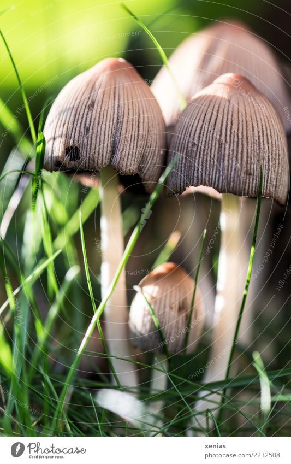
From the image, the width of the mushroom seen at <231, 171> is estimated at 0.028 m.
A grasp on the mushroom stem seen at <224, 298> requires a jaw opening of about 0.006 m.
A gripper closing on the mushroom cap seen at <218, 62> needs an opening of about 0.033 m.
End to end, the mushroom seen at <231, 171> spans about 0.077 m.
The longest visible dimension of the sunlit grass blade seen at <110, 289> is 0.067 m.
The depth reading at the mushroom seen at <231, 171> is 0.140 m.
